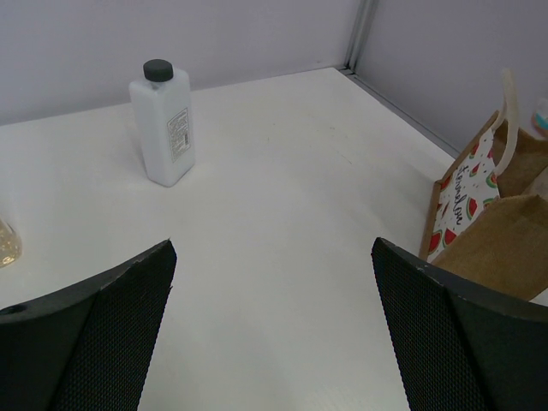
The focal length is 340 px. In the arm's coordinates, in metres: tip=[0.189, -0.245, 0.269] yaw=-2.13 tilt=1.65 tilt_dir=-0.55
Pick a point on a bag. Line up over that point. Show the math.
Bag: pixel (485, 230)
Where the gripper would land: (243, 403)
Gap right in the picture: about 0.270 m
Gap up in the picture: about 0.161 m
Picture right, in the arm's axes = (cos(yaw), sin(yaw)) = (cos(-2.13), sin(-2.13)) = (-0.531, -0.848)
Picture up, in the arm's axes = (-sin(yaw), cos(yaw)) = (0.848, -0.531)
Move = gap right * picture right + gap up * picture up = 0.270 * (-0.531, -0.848) + 0.161 * (0.848, -0.531) = (-0.007, -0.314) m
Goal = tip + move = (0.189, -0.245) + (-0.007, -0.314) = (0.182, -0.559) m
Distance to move = sqrt((-0.007)^2 + (-0.314)^2) = 0.314 m
Lined up before moving (within 0.02 m)? 0.314 >= 0.02, so no
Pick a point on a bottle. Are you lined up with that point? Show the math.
Bottle: pixel (160, 96)
Where the gripper would land: (243, 403)
Gap right in the picture: about -0.129 m
Gap up in the picture: about 0.295 m
Picture right, in the arm's axes = (cos(yaw), sin(yaw)) = (cos(-2.13), sin(-2.13)) = (-0.531, -0.848)
Picture up, in the arm's axes = (-sin(yaw), cos(yaw)) = (0.848, -0.531)
Move = gap right * picture right + gap up * picture up = -0.129 * (-0.531, -0.848) + 0.295 * (0.848, -0.531) = (0.319, -0.047) m
Goal = tip + move = (0.189, -0.245) + (0.319, -0.047) = (0.508, -0.292) m
Distance to move = sqrt(0.319^2 + (-0.047)^2) = 0.322 m
Lined up (within 0.02 m)? 0.322 >= 0.02, so no
